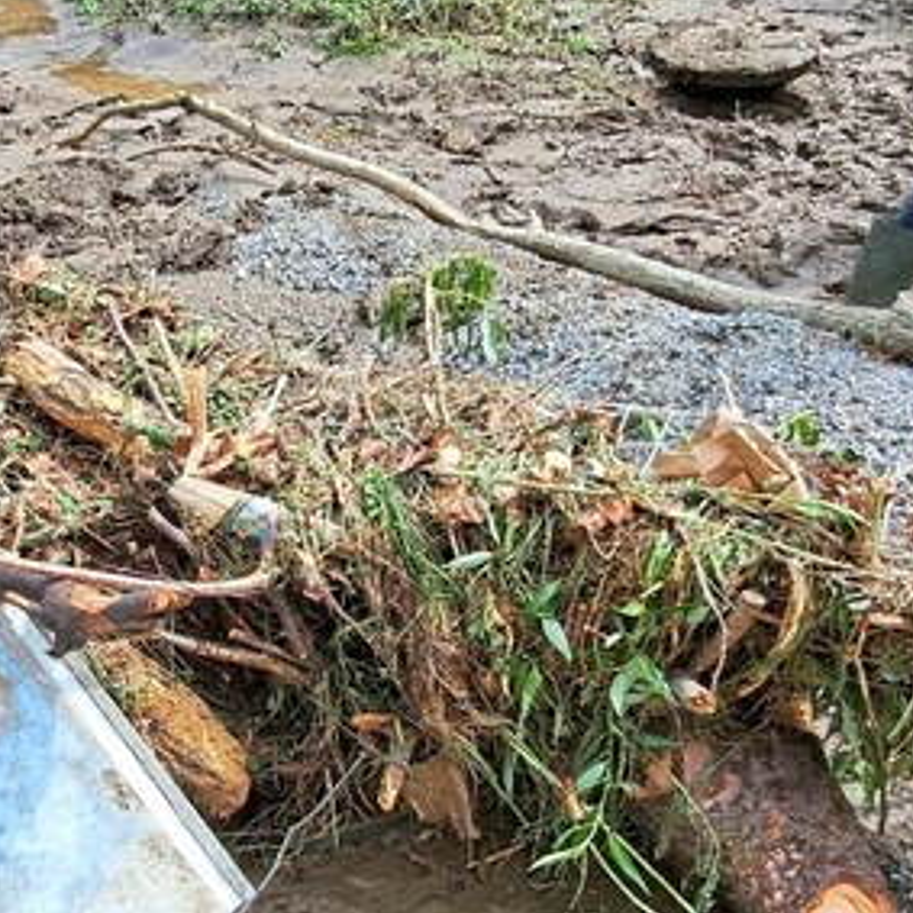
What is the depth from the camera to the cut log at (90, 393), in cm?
290.8
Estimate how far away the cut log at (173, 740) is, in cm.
259.8
